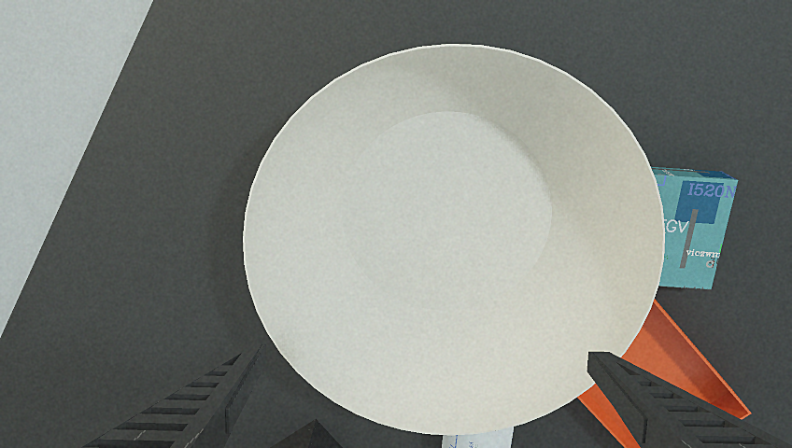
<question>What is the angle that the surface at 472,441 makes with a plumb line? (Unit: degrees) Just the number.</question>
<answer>74</answer>
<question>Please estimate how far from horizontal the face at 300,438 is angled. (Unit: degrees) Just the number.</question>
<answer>90</answer>
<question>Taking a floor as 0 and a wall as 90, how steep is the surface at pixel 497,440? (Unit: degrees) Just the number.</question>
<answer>26</answer>
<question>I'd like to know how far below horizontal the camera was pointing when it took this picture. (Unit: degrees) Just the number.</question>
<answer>71</answer>
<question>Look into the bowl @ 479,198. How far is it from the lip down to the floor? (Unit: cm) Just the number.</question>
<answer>8</answer>
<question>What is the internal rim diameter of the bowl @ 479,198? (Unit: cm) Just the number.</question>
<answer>25</answer>
